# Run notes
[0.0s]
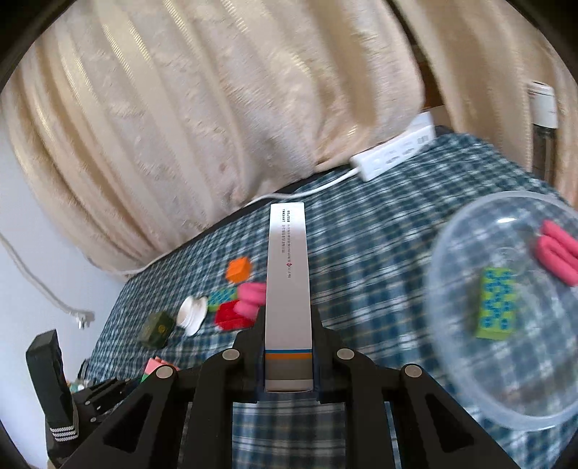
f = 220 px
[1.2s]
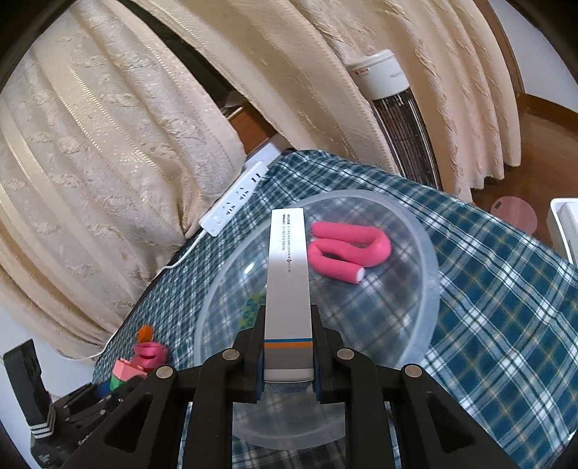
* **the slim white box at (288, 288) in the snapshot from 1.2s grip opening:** 2.1 cm.
